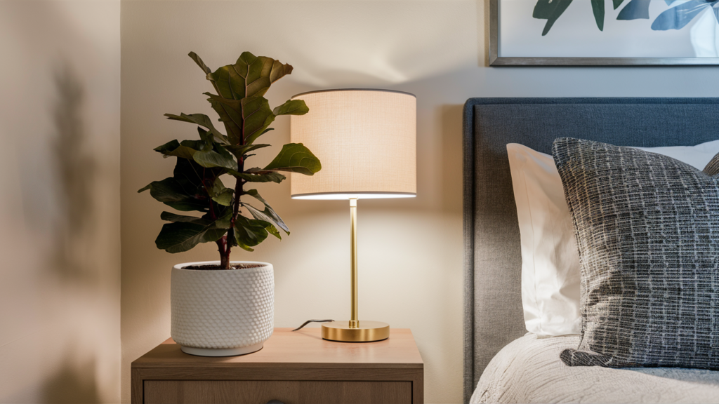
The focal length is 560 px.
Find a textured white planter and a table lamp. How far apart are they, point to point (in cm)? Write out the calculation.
Textured white planter: at (221, 308), depth ≈ 108.5 cm
Table lamp: at (357, 168), depth ≈ 118.1 cm
Offset across the image ≈ 38.3 cm
Depth offset = 118.1 - 108.5 = 9.6 cm
Distance = √(offset across the image² + depth offset²) = √(38.3² + 9.6²) = 39.5 cm
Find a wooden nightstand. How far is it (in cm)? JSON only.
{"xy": [287, 373], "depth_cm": 107.6}
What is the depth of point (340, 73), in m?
1.453
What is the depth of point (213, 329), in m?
1.086
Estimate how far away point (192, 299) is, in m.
1.091
